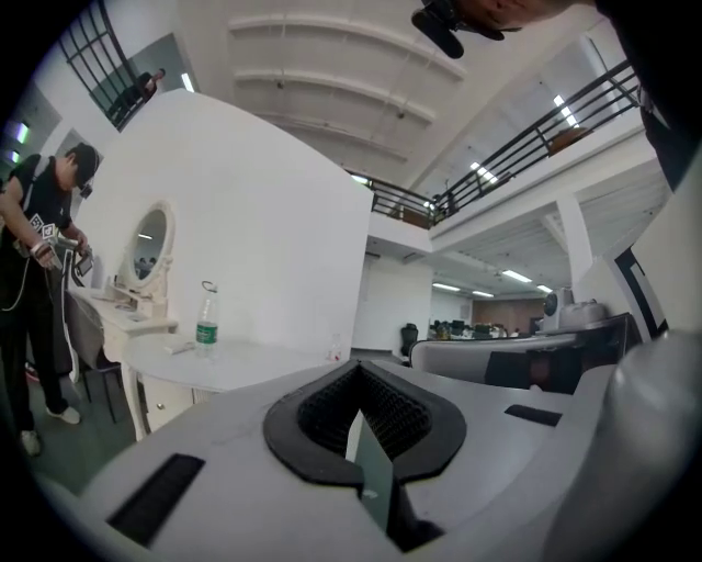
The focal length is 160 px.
Q: How far is the spot at [235, 149] from where the picture was taken? Reply in plain English.
A: 0.89 m from the camera.
Q: Point to any tabletop, then give the depth in metres.
A: [247, 363], 0.64 m
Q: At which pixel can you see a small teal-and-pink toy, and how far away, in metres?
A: I don't see any small teal-and-pink toy in this image.
